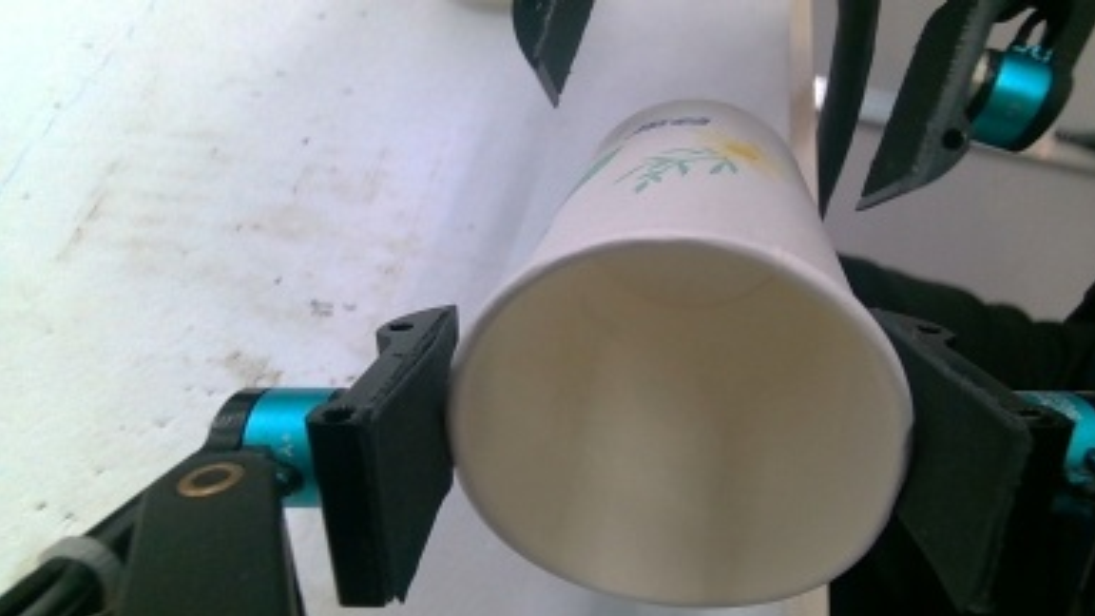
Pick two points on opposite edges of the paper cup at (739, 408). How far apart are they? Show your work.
Actual span ≈ 6.0 cm
Edge pixels: (532, 259), (886, 514)
Span in pixels = sqrt((886 - 532)^2 + (514 - 259)^2) = 436 px
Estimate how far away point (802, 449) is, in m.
0.097
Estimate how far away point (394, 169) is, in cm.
24.8
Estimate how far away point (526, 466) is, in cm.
9.7
